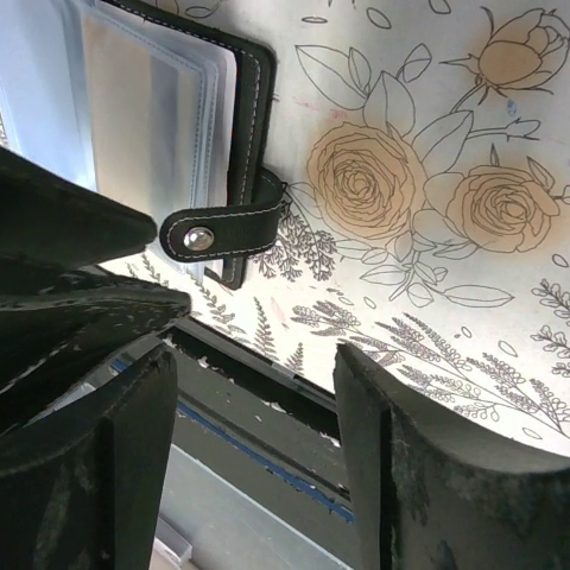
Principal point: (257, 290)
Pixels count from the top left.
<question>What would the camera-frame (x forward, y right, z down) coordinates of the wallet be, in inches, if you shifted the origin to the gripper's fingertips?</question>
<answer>(1.3, -1.7, -3.5)</answer>
